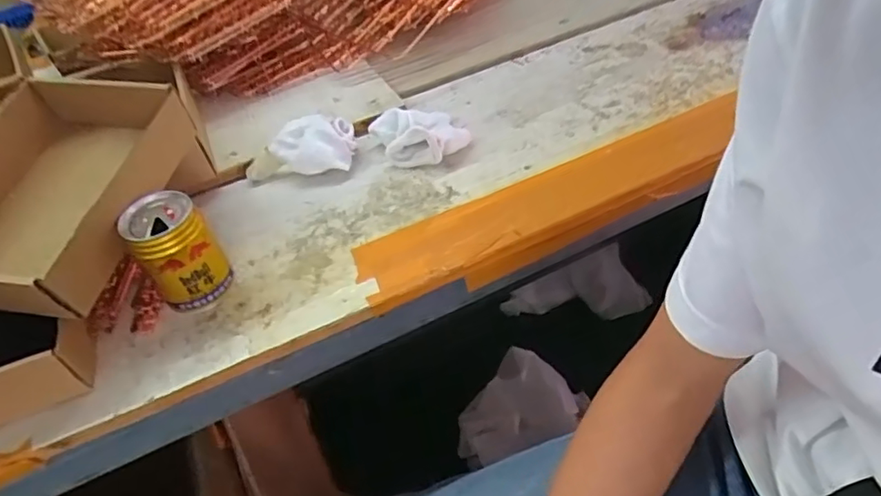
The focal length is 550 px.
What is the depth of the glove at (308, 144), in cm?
60.9
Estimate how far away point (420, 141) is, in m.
0.605
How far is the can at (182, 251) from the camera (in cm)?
48.5
